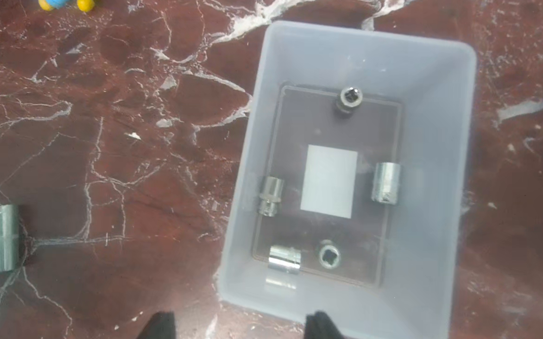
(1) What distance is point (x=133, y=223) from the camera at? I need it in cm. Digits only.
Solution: 23.8
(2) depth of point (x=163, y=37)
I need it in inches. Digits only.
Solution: 9.9
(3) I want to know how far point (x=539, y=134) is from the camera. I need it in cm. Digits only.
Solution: 23.7
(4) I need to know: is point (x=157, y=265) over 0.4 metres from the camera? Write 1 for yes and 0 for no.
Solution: 0
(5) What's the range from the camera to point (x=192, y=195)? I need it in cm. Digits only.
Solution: 23.9
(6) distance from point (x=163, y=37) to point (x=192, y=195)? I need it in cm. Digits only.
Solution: 12.8
